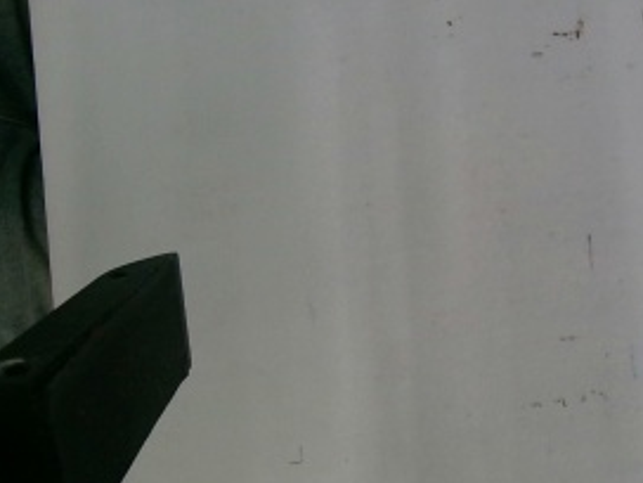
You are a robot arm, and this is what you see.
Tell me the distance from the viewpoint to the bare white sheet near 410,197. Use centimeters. Roughly 22.4 cm from the viewpoint.
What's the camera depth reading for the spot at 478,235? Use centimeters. The spot at 478,235 sits about 22.0 cm away.
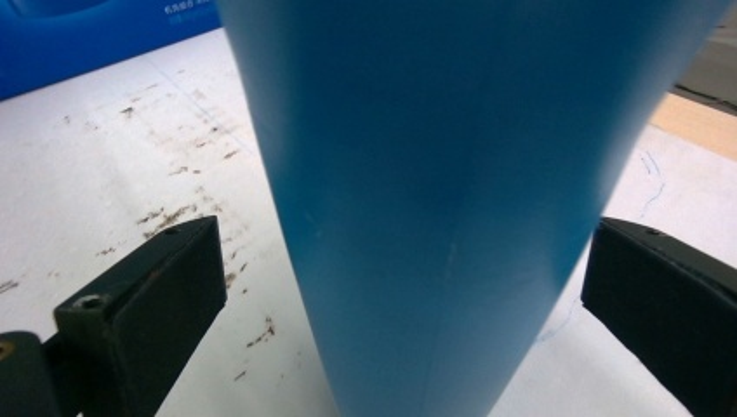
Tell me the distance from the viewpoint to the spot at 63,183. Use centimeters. Roughly 22.5 cm from the viewpoint.
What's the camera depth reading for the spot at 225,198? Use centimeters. The spot at 225,198 sits about 21.3 cm away.
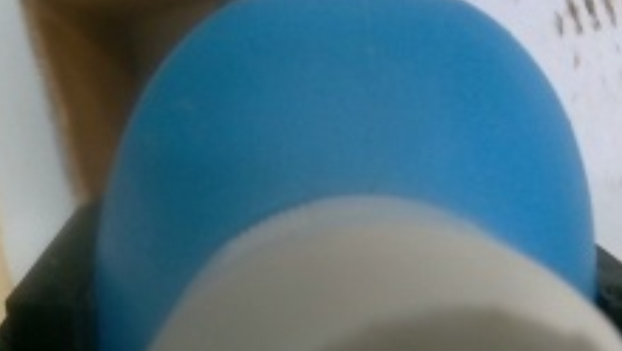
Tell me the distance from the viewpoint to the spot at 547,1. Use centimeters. Roughly 43.2 cm from the viewpoint.
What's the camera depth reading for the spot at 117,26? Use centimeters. The spot at 117,26 sits about 39.8 cm away.
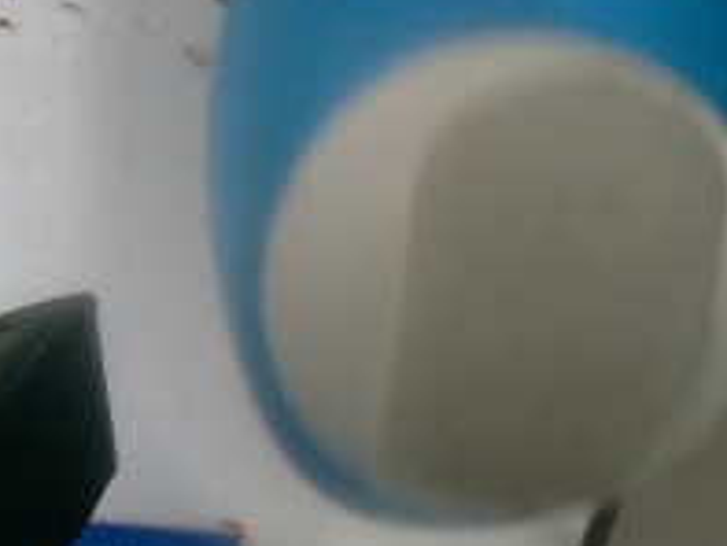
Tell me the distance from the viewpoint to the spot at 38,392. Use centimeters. Roughly 8.3 cm from the viewpoint.
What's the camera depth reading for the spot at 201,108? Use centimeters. The spot at 201,108 sits about 27.8 cm away.
